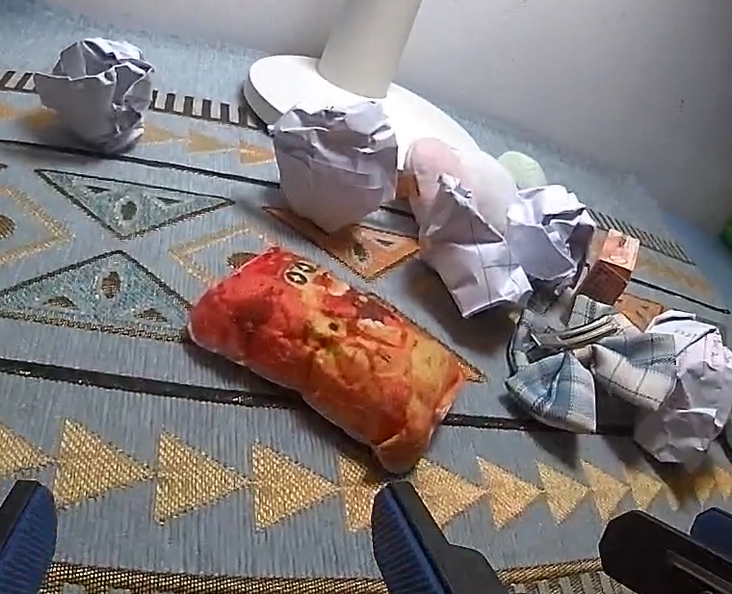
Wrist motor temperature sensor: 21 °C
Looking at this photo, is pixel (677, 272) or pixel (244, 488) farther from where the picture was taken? Pixel (677, 272)
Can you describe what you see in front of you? A red and orange pillow-shaped item lies on a patterned blue-grey cloth, with crumpled white paper, a plaid bow and a few other small things around it.
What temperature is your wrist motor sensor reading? My wrist motor sensor is reading 21 °C.
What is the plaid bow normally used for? Decorating or holding hair
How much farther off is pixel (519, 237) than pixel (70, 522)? Approximately 5.8 inches
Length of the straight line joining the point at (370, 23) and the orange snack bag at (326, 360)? Approximately 10.1 inches
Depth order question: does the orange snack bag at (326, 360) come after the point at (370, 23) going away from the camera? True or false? False
